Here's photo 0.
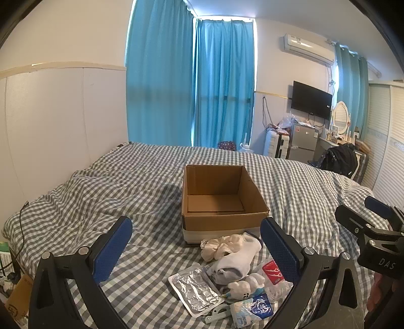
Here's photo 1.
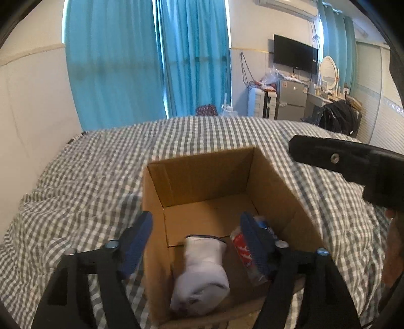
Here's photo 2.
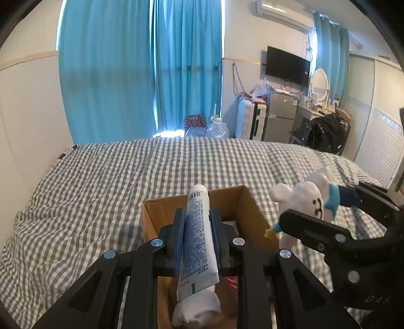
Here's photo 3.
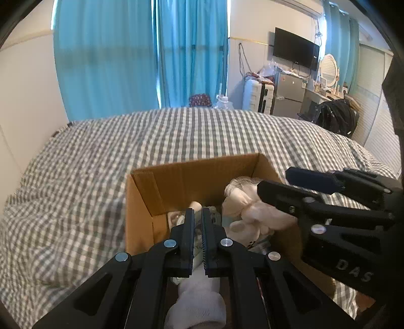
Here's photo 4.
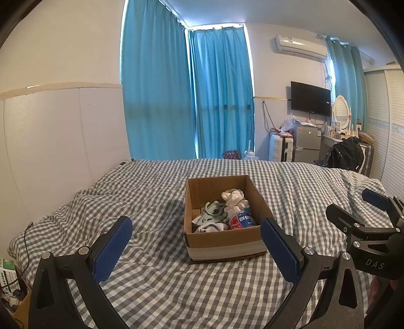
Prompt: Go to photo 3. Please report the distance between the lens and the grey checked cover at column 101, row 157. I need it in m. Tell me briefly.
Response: Close to 0.337m.

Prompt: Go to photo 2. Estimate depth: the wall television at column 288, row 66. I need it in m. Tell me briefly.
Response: Depth: 1.412m.

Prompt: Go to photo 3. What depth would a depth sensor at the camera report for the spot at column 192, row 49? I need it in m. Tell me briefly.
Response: About 1.504m from the camera.

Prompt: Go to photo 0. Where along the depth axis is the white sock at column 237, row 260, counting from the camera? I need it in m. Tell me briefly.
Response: 0.227m from the camera.

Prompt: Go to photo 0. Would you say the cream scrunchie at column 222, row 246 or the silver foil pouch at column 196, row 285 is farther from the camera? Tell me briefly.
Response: Farther: the cream scrunchie

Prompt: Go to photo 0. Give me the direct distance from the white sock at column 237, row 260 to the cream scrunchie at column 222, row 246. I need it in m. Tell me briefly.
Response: Just about 0.049m.

